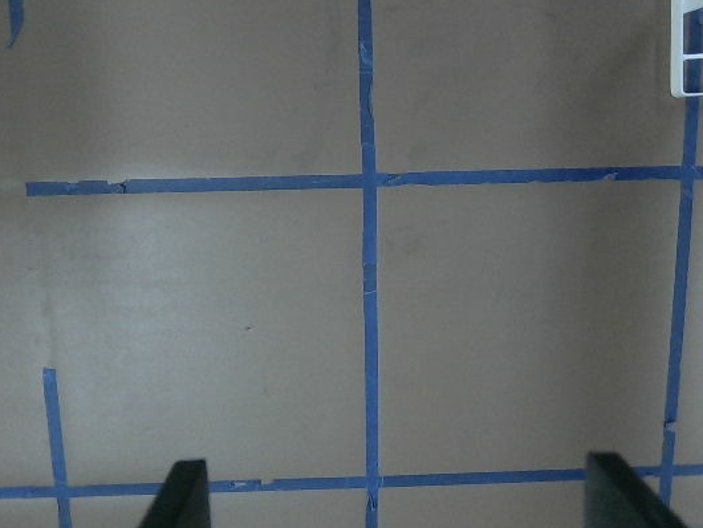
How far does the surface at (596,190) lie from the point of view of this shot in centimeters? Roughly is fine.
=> 46 centimetres
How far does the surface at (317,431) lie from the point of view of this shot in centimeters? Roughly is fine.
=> 49 centimetres
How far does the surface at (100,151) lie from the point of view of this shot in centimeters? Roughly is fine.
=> 44 centimetres
